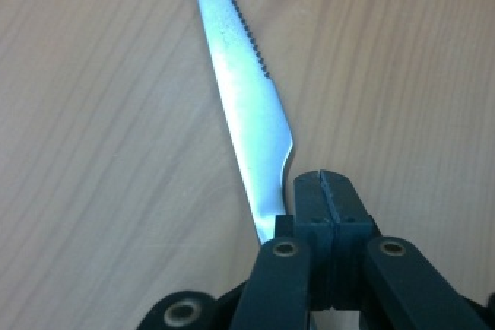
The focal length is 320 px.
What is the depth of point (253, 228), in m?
0.108
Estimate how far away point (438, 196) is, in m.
0.120
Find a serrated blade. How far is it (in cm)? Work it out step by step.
Position in the image: (247, 94)
Opposite edges: (228, 122), (283, 107)
Size in the image = √((283 − 228)² + (122 − 107)²) = 57 px
Physical size ≈ 2.2 cm
Depth = focal length × physical size ÷ size in the image = 320 × 2.2 ÷ 57 = 12.4 cm
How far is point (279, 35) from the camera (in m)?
0.130
